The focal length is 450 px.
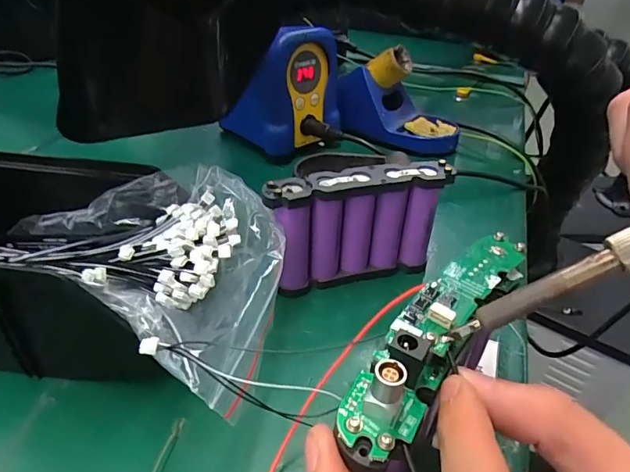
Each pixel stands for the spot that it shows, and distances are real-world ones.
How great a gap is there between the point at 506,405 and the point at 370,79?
415mm

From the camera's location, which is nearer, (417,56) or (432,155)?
(432,155)

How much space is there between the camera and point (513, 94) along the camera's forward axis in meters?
0.687

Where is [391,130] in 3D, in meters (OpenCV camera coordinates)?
(0.083, -0.115, 0.490)

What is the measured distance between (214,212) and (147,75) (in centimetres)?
11.7

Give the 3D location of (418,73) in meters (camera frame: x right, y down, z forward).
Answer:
(0.166, -0.260, 0.723)

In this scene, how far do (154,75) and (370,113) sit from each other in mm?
251

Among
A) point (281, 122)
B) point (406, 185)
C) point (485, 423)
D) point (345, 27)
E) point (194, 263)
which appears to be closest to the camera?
point (485, 423)

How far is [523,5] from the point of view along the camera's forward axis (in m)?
0.498

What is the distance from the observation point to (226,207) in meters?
0.265

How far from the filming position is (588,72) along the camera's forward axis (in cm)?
52.4

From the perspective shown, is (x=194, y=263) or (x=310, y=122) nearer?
(x=194, y=263)

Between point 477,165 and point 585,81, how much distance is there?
0.184 meters

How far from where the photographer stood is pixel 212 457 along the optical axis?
20.0cm

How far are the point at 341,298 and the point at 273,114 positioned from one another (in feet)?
0.690

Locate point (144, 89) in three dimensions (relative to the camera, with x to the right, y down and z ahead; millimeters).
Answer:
(-114, -98, 301)

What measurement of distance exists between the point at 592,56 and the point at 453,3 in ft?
0.560

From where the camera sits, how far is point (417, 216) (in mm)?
293

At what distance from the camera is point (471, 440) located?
11.8 cm

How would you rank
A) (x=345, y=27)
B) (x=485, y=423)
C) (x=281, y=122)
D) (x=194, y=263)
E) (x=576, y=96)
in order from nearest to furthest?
(x=485, y=423)
(x=194, y=263)
(x=281, y=122)
(x=576, y=96)
(x=345, y=27)

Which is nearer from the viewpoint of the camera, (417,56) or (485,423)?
(485,423)

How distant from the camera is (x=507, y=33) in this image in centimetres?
50.2

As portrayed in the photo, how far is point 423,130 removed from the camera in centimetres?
50.9
